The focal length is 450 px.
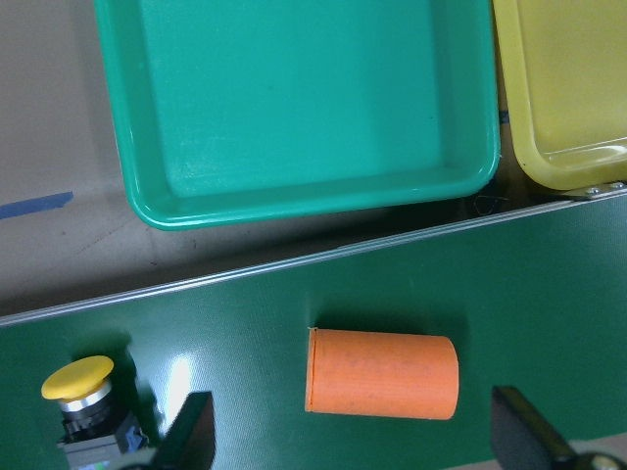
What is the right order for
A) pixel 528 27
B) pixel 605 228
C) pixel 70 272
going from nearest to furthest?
1. pixel 605 228
2. pixel 528 27
3. pixel 70 272

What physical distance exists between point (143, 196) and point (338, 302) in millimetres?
150

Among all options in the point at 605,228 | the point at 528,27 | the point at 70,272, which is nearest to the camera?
the point at 605,228

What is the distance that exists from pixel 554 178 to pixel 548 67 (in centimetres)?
8.1

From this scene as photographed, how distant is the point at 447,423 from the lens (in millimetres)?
283

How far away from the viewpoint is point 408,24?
31.1 centimetres

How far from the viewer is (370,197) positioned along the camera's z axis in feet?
1.00

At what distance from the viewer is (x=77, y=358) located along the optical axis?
275 mm

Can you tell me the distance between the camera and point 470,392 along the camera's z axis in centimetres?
28.0

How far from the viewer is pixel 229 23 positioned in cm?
31.0

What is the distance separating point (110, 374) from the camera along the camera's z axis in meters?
0.28

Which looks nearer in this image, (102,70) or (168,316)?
(168,316)

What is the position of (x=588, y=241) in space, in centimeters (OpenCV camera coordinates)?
(15.9, 0.6, 26.7)

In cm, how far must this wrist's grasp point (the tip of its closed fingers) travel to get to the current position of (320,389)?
9.4

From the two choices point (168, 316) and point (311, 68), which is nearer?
point (168, 316)

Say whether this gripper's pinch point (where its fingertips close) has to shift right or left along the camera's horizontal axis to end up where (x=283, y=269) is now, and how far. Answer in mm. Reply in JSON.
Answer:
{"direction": "left", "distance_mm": 32}

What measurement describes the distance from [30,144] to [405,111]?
0.884 ft

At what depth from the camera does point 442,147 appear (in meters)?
0.32

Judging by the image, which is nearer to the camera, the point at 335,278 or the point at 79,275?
the point at 335,278

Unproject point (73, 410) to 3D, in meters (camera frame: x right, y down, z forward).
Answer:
(-0.139, 0.101, 0.255)

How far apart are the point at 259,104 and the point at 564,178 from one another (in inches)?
8.37

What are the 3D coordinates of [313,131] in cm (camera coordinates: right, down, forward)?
(-0.4, -7.1, 32.1)

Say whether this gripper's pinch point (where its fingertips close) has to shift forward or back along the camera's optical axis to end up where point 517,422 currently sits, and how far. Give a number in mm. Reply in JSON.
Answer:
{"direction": "back", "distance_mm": 35}

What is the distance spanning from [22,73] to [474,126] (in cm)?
31.8

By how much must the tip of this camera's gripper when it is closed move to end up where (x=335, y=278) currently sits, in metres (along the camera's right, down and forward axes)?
(-0.001, -0.032, 0.112)

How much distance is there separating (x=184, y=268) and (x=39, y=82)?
166mm

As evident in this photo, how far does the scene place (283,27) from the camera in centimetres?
31.1
